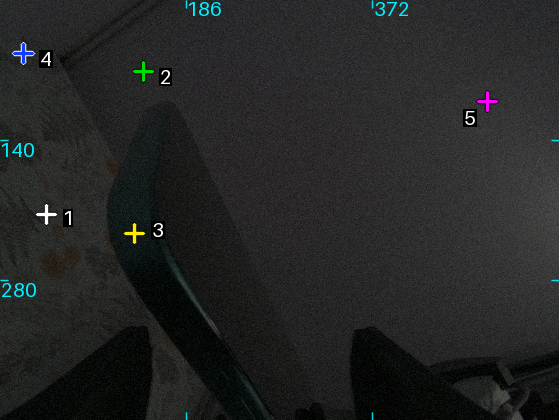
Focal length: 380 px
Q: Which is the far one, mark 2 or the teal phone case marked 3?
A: mark 2
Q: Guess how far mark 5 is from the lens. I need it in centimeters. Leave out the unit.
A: 72.0
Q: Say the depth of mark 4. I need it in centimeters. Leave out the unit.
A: 61.1
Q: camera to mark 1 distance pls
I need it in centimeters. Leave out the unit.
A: 50.1
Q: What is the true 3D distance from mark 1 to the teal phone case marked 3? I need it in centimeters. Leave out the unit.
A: 54.3
